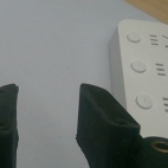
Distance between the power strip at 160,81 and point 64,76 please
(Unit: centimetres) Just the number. 9.4
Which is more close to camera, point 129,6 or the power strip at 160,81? power strip at 160,81
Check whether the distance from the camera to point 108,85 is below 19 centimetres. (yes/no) no
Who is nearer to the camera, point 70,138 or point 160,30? point 70,138
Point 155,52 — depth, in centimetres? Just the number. 29.3
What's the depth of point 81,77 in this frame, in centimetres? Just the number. 29.2
